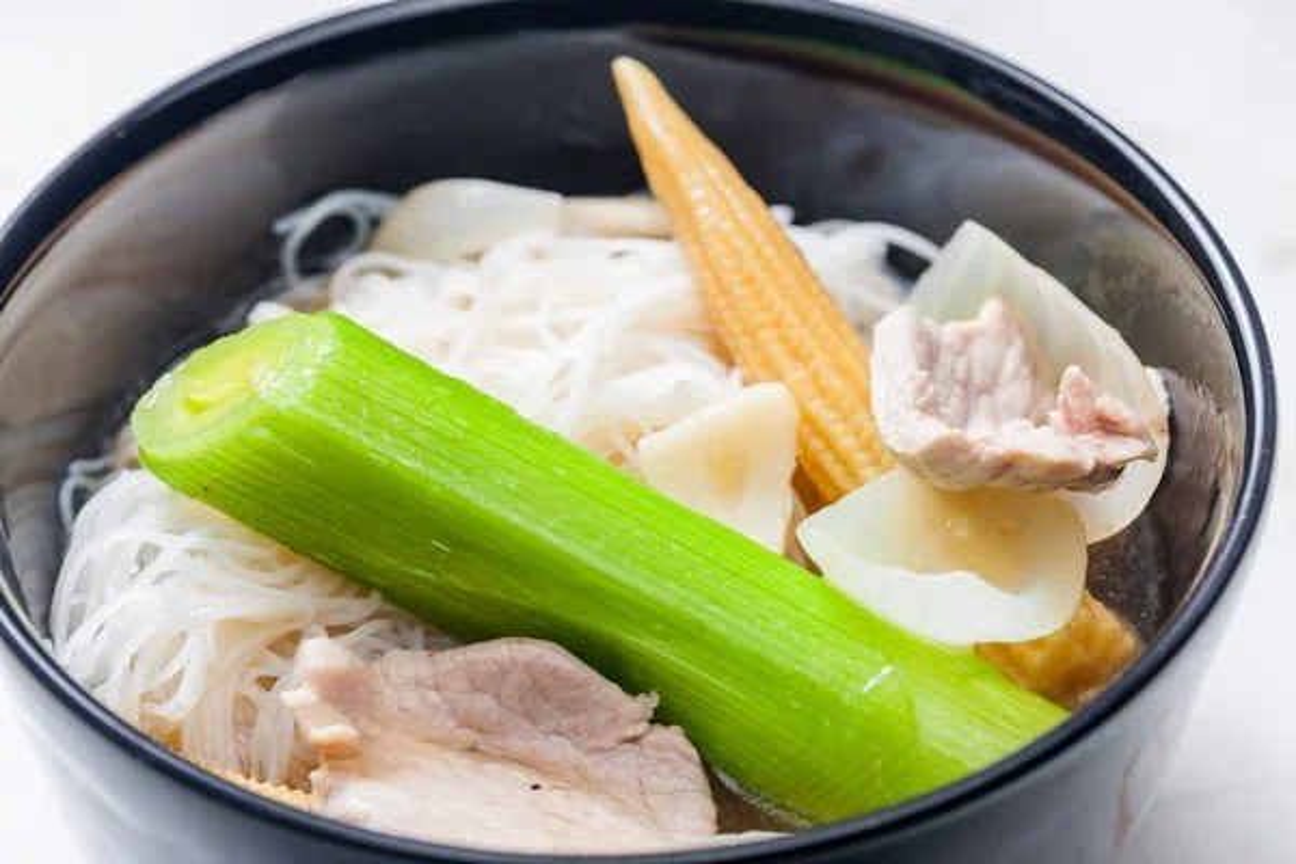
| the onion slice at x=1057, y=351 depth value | 31.3 centimetres |
